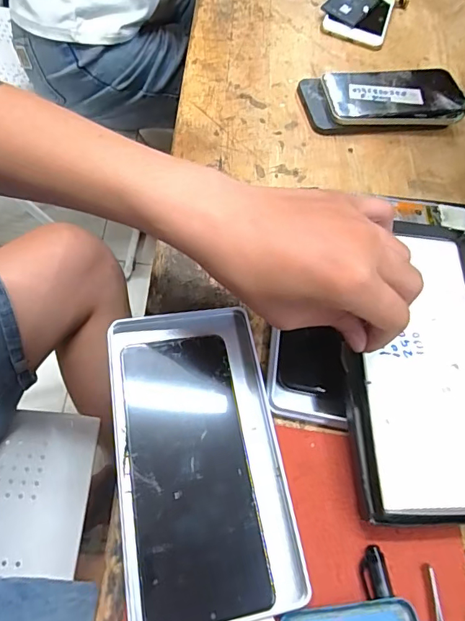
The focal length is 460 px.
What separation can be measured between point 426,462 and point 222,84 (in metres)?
0.386

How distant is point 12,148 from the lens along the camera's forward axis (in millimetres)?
250

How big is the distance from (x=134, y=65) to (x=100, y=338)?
413mm

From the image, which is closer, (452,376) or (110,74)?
(452,376)

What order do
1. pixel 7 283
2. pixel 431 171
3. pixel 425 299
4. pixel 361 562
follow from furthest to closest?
pixel 7 283, pixel 431 171, pixel 425 299, pixel 361 562

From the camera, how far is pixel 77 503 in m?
0.557

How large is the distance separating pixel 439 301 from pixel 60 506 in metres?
0.465

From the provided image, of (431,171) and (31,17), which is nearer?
(431,171)

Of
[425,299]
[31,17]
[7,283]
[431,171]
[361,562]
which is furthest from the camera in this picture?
[31,17]

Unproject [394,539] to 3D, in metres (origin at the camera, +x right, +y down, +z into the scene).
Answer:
(0.099, 0.139, 0.310)

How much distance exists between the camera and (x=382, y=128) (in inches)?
18.05

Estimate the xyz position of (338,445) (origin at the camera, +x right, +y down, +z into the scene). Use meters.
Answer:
(0.071, 0.090, 0.332)

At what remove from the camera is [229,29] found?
1.621 feet

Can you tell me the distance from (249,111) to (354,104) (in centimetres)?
10.5

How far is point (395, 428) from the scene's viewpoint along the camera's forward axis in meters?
0.309

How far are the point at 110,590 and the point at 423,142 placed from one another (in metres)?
0.462

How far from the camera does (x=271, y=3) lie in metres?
0.525

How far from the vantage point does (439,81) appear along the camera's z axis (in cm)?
47.0

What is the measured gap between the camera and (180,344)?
329mm

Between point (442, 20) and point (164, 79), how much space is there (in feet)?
1.314

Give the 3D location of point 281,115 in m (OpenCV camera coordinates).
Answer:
(0.049, -0.198, 0.454)

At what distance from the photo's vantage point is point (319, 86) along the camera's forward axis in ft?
1.526

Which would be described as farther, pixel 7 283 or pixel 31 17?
pixel 31 17
